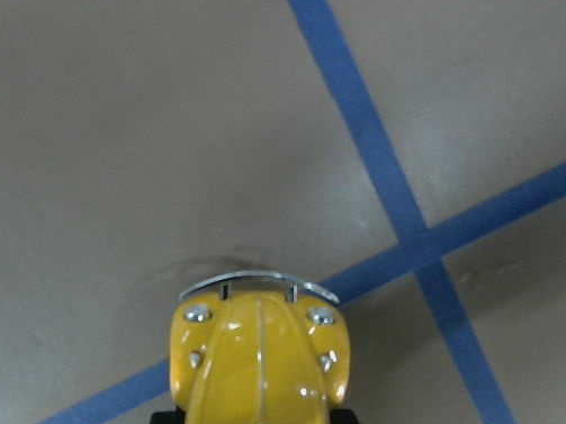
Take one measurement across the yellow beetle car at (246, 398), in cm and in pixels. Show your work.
Real size ≈ 4.7 cm
Endpoints: (173, 398), (343, 398)
Apparent size = 343 − 173 = 170 px
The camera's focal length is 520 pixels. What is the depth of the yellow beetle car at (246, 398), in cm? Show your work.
Depth = focal length × real size ÷ apparent size = 520 × 4.7 ÷ 170 = 14.4 cm
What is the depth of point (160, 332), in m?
0.178
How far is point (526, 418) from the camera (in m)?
0.183
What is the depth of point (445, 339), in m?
0.179
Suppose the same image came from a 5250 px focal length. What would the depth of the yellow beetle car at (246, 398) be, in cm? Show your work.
Depth = focal length × real size ÷ apparent size = 5250 × 4.7 ÷ 170 = 145.1 cm
